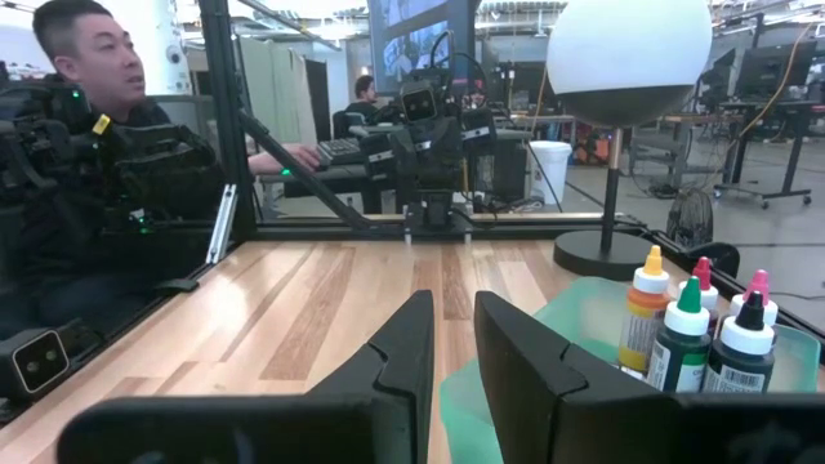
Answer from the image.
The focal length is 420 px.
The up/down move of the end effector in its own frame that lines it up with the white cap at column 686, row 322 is 10.9 centimeters down.
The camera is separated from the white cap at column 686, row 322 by 30.0 centimeters.
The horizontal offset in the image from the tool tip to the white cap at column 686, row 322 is 18.7 centimeters right.
